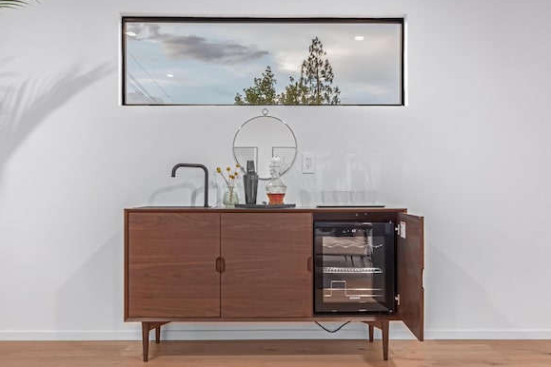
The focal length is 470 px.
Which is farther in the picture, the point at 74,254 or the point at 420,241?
the point at 74,254

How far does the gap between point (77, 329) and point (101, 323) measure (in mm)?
142

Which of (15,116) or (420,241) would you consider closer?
(420,241)

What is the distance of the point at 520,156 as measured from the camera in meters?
2.81

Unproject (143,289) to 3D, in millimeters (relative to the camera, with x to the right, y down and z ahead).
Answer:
(-666, 534, 2346)

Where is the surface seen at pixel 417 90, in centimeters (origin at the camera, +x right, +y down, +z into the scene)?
(84, -55, 281)

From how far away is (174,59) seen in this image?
2865 mm

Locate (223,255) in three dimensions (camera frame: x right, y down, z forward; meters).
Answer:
(-0.26, 0.36, 2.36)

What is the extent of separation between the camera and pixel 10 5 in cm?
269

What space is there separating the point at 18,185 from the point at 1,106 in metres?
0.47

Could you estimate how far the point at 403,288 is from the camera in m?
2.31

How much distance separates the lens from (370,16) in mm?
2848

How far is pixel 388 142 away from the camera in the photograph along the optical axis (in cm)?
281

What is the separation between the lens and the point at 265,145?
279cm

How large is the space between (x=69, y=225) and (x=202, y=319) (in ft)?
3.33

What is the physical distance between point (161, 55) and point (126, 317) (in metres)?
1.54

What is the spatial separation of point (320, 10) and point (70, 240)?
2.00 m

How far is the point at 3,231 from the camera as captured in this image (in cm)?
271

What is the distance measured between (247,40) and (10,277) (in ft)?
6.51

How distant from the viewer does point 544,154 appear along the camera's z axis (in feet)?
9.23
